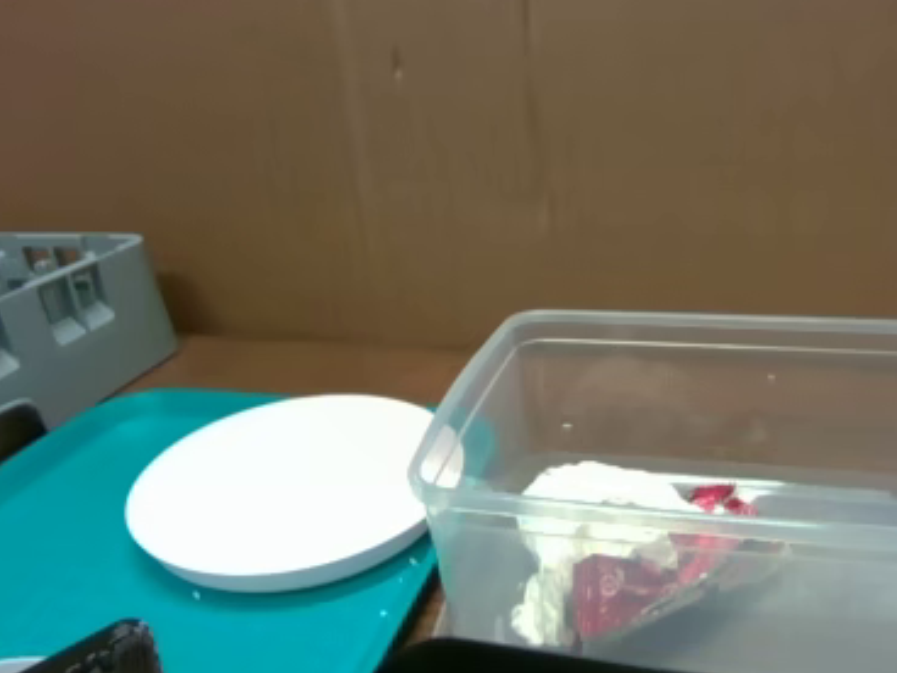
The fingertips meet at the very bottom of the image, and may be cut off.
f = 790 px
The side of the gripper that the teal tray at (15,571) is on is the left.
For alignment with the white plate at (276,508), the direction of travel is left.
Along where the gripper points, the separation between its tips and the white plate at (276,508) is thirty centimetres.
